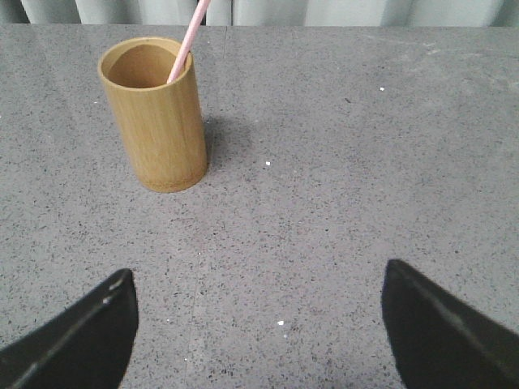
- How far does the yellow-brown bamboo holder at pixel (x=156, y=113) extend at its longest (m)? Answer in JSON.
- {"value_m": 0.144}
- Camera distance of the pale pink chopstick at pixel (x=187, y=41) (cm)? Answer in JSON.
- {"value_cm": 33.6}
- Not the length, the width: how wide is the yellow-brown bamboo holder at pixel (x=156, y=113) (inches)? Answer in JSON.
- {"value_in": 2.8}
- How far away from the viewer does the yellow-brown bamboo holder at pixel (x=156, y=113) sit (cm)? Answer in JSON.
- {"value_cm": 32.6}
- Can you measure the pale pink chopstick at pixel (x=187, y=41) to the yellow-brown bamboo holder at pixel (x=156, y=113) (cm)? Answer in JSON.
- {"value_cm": 6.7}
